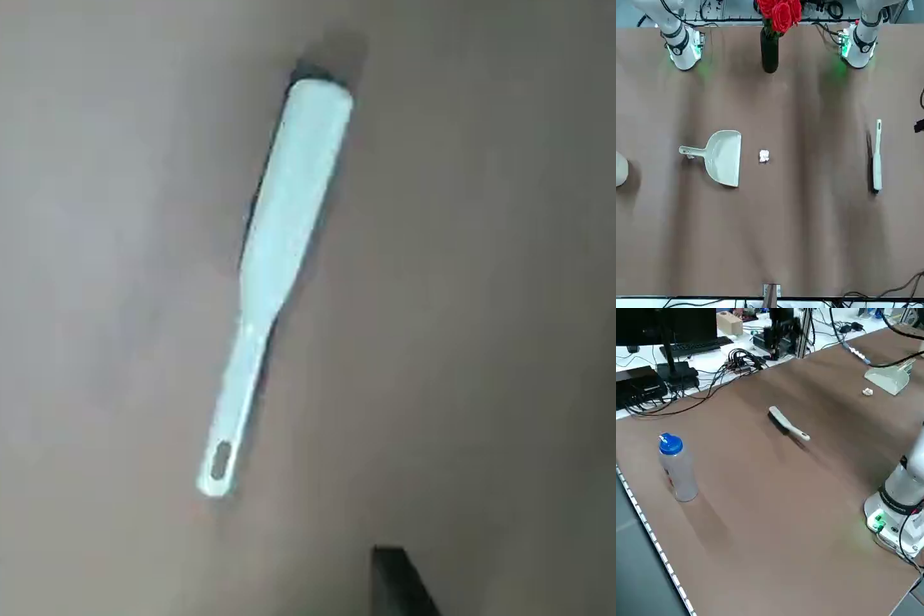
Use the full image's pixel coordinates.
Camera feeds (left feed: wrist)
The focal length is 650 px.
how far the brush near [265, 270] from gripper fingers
I estimate 29.0 centimetres.
